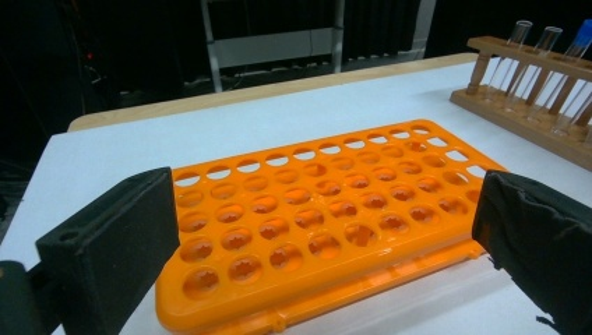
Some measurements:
Input: How far back from the lens is the point at (419, 34)? [inches] Digits only.
Output: 100
Input: the depth at the point at (150, 244)? [inches] Digits only.
Output: 3
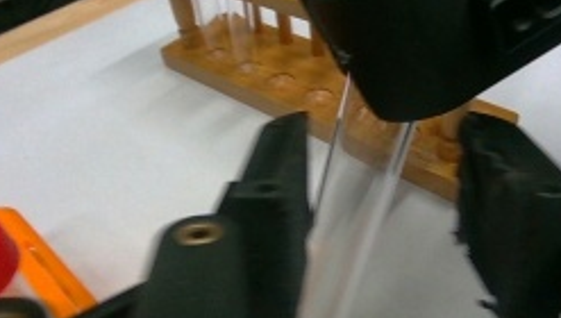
Input: How far back from the lens is the point at (57, 316)? [inches] Digits only.
Output: 7
Input: the depth at the point at (219, 44)? [inches] Digits only.
Output: 14
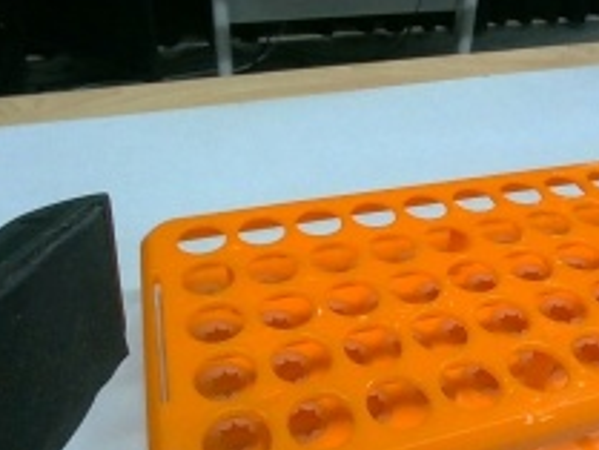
Input: How far back from the lens is the point at (1, 325)? [inches] Digits only.
Output: 3
Input: the depth at the point at (285, 368)? [inches] Digits only.
Output: 8
